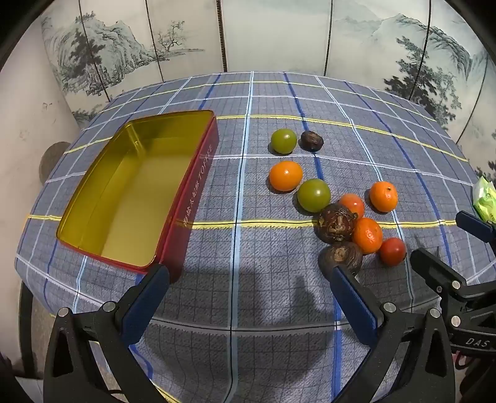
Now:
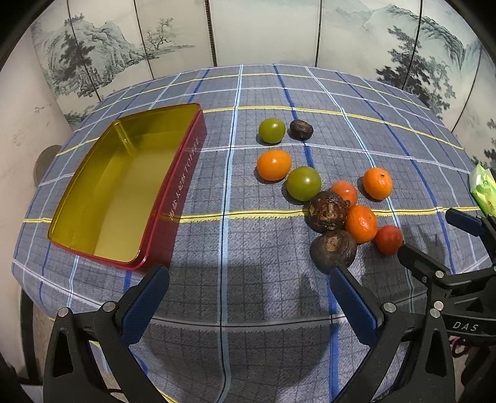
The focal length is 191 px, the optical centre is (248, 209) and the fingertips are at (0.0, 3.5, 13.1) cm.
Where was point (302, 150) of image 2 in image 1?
[312, 161]
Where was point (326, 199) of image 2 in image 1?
[336, 211]
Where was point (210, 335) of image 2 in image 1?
[220, 339]
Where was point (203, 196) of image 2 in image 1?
[216, 204]
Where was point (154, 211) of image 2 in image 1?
[170, 217]
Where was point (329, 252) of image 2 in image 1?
[336, 262]
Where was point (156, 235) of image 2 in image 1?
[171, 241]
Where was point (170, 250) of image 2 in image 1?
[183, 256]
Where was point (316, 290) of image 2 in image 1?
[322, 298]
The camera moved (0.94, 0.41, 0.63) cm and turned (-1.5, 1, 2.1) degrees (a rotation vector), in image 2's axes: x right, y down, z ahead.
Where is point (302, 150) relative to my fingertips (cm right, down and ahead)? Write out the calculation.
Same point in image 1: (312, 161)
Lens distortion: small
With the camera's turn undone = (312, 161) rotated by (1.5, -1, -2.1) degrees = (307, 154)
Disparity in x = 307 - 302 = 5 px, too small to triangulate
Depth ≈ 24.0 cm
Right of the camera ≈ 7.2 cm
Down from the camera ≈ -7.9 cm
Offset = (right, down, depth) - fingertips = (7.2, -7.9, 24.0) - (0.0, 3.5, 13.1) = (7.2, -11.4, 10.9) cm
Is that point where the fingertips would close? no
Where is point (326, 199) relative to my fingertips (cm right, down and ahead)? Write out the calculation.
Same point in image 1: (336, 211)
Lens distortion: small
With the camera's turn undone = (336, 211) rotated by (1.5, -1, -2.1) degrees = (332, 203)
Disparity in x = 332 - 326 = 6 px, too small to triangulate
Depth ≈ 16.2 cm
Right of the camera ≈ 7.1 cm
Down from the camera ≈ -1.0 cm
Offset = (right, down, depth) - fingertips = (7.1, -1.0, 16.2) - (0.0, 3.5, 13.1) = (7.1, -4.5, 3.1) cm
Is that point where the fingertips would close? no
